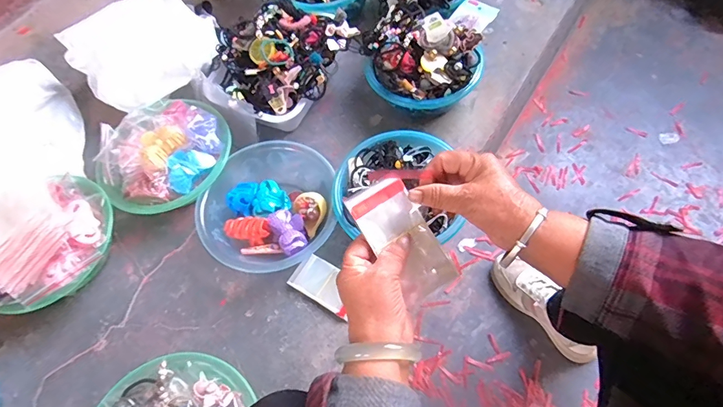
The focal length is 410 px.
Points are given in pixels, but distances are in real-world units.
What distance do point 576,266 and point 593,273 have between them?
0.014 m

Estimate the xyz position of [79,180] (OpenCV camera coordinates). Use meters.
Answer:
(-0.502, -0.040, 0.760)

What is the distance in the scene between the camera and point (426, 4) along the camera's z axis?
857 millimetres

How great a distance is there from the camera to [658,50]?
107.9cm

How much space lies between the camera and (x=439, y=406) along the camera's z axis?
753 mm

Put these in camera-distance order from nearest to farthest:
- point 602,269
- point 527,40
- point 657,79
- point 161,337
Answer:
1. point 602,269
2. point 161,337
3. point 527,40
4. point 657,79

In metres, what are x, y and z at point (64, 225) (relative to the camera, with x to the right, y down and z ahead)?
(-0.455, 0.034, 0.653)

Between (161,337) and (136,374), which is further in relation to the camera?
(161,337)

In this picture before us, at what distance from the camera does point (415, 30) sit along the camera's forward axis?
0.791 metres

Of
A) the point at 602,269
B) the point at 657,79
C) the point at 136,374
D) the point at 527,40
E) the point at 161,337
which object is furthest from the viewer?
the point at 657,79

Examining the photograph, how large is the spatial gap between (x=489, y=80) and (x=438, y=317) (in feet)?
1.650

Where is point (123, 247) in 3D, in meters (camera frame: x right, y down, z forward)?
(-0.428, 0.080, 0.761)

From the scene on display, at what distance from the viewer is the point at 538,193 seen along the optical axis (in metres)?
0.935

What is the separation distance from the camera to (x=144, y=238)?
76.5cm

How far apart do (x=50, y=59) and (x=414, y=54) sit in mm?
835

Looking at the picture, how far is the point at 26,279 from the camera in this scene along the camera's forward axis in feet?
2.046

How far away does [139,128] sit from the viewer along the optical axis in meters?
0.776

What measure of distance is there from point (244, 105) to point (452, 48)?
0.397 metres

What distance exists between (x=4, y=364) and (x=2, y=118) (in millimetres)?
459

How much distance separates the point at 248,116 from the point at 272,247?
0.252 metres

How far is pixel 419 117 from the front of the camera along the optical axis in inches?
33.19

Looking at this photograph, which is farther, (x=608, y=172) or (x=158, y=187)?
(x=608, y=172)
